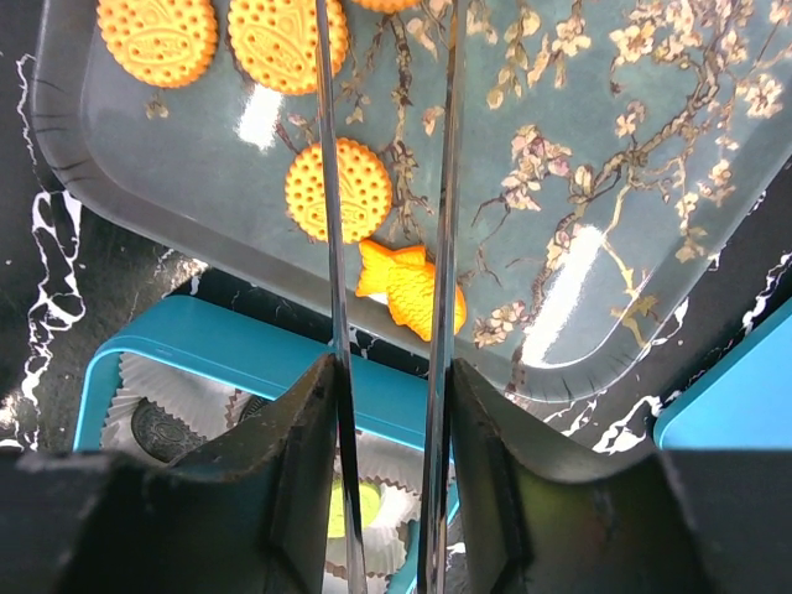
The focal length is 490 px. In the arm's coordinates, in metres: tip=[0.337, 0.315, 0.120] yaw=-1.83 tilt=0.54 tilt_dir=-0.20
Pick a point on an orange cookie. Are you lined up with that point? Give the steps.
Orange cookie: at (163, 40)
Spot straight below the gripper: (403, 283)
Gap right in the picture: about -0.098 m
Gap up in the picture: about 0.104 m
Picture right, in the arm's axes = (cos(yaw), sin(yaw)) = (cos(-1.83), sin(-1.83)) = (-0.256, -0.967)
Picture up, in the arm's axes = (-sin(yaw), cos(yaw)) = (0.967, -0.256)
Move = gap right * picture right + gap up * picture up = -0.098 * (-0.256, -0.967) + 0.104 * (0.967, -0.256) = (0.126, 0.068) m
Target = tip + move = (0.337, 0.315) + (0.126, 0.068) = (0.463, 0.383) m
Length of the move = sqrt(0.126^2 + 0.068^2) = 0.143 m
Lined up (within 0.02 m)? 0.143 >= 0.02, so no
